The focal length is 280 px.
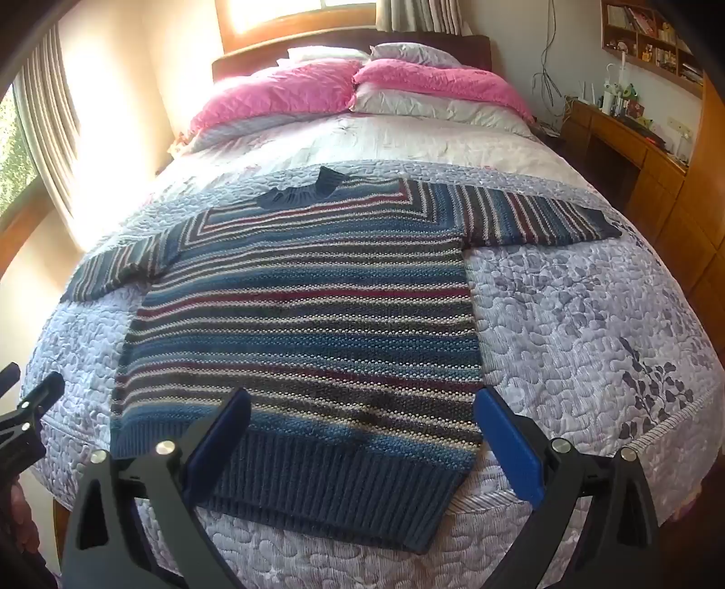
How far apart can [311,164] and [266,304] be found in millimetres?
442

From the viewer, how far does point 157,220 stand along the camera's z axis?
59.9 centimetres

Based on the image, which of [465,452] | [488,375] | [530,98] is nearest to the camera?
[465,452]

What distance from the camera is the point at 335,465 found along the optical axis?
234 millimetres

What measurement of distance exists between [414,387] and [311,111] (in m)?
1.033

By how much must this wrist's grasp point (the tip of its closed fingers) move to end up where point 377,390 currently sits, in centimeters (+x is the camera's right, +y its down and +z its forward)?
(1.4, 4.9, 14.9)

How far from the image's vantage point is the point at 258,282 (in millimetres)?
388

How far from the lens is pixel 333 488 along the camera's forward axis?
22.0 cm

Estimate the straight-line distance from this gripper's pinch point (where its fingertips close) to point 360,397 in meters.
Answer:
0.158

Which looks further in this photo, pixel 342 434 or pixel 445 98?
pixel 445 98

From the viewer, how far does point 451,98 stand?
31.07 inches

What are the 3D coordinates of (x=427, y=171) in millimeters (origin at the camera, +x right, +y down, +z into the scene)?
(149, -317, 574)

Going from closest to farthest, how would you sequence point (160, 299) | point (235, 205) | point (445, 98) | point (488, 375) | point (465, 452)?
1. point (465, 452)
2. point (488, 375)
3. point (160, 299)
4. point (235, 205)
5. point (445, 98)

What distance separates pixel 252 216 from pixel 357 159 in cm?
31.6

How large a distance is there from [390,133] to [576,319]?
74.5 centimetres

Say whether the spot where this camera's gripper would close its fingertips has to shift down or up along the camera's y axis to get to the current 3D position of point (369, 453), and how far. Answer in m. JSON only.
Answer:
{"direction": "down", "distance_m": 0.103}

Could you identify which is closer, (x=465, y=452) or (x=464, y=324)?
(x=465, y=452)

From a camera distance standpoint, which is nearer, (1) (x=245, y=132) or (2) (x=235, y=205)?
(2) (x=235, y=205)

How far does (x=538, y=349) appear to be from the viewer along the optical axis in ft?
0.937

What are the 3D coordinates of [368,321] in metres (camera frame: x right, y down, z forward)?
(0.006, 0.017, 0.330)

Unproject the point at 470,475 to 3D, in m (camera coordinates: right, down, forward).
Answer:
(0.102, 0.161, 0.215)

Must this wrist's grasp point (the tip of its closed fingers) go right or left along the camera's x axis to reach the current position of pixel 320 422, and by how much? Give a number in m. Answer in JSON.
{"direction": "left", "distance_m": 0.045}

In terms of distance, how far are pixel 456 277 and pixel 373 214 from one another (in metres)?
0.189

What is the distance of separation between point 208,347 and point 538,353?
0.422 meters

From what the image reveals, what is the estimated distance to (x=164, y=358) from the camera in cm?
32.1

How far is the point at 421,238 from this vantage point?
16.64 inches

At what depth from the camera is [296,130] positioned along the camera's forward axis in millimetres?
816
